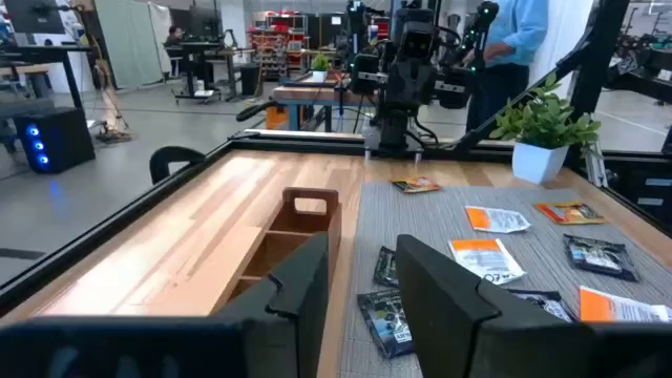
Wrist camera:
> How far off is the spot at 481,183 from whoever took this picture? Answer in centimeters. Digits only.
62
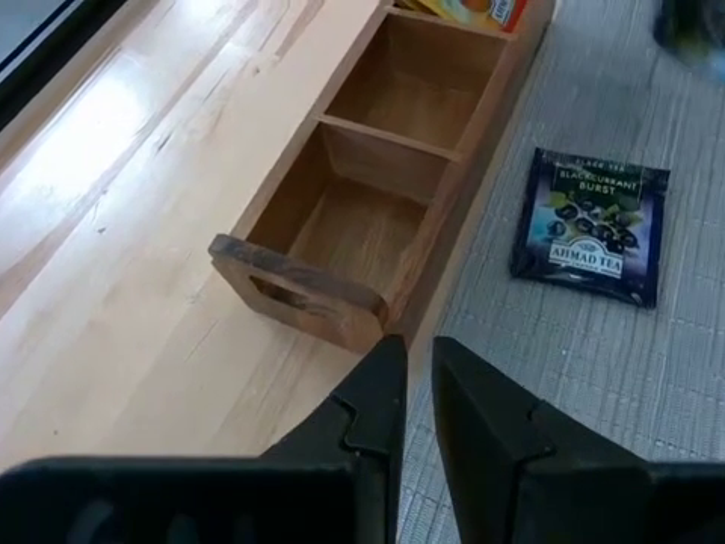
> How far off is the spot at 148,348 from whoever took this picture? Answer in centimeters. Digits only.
24
